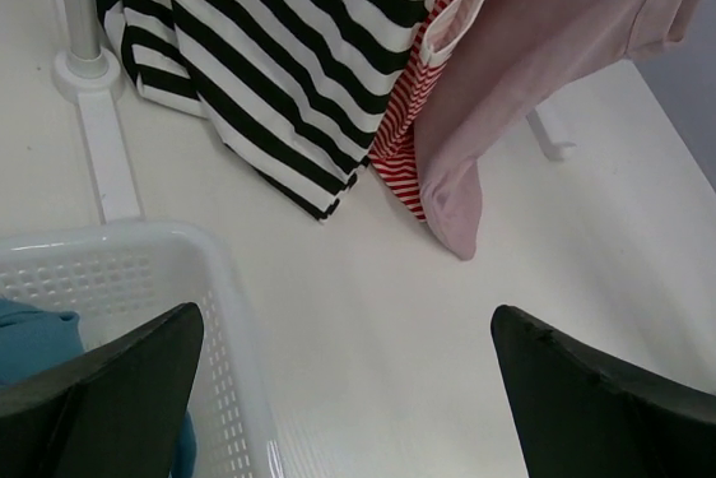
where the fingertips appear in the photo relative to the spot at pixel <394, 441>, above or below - Above
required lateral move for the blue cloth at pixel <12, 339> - Left
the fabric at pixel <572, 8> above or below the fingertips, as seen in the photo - Above
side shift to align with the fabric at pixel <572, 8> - Right by 15 centimetres
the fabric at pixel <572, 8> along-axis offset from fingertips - 27 centimetres
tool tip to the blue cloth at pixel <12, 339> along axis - 7 centimetres
